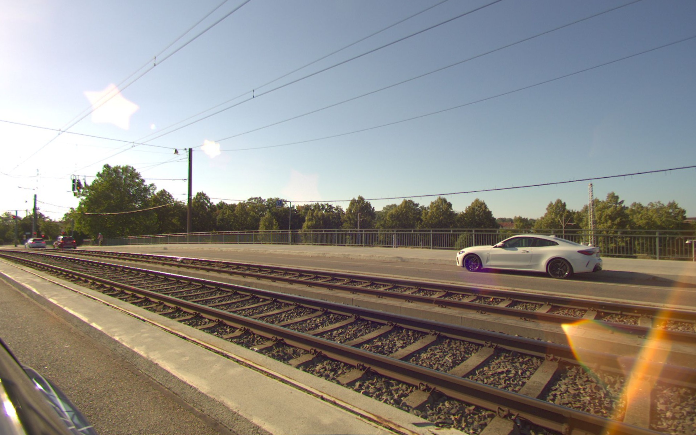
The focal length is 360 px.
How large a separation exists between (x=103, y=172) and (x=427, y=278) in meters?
71.6

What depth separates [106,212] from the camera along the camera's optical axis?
6290 cm

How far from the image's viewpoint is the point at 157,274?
34.2ft

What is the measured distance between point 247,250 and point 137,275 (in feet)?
50.6

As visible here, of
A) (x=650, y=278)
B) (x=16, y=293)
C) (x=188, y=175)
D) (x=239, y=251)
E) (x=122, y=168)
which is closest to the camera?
(x=16, y=293)

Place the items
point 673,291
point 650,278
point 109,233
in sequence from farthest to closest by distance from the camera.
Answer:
point 109,233 → point 650,278 → point 673,291

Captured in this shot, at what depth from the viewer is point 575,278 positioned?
11.6m

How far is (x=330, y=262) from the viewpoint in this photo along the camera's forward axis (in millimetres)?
16797

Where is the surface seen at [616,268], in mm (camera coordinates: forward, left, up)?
(12434, -9432, -1745)

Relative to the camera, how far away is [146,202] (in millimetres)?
68220

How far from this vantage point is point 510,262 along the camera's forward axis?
12.6 meters

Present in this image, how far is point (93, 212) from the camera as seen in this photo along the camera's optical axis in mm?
63448

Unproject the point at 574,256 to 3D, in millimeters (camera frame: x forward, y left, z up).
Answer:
(11431, -7315, -1228)

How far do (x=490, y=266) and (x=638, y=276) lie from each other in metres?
4.55

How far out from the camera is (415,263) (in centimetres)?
1707

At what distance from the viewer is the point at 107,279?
10.2 metres

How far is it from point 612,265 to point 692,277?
2.20 m

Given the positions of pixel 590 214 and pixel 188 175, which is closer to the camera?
pixel 188 175

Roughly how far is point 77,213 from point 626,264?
76.4m

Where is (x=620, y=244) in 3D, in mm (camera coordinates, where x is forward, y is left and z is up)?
(65146, -50067, -4910)

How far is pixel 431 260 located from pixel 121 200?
6379cm

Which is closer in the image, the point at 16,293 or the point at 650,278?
the point at 16,293

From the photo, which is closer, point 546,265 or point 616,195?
point 546,265
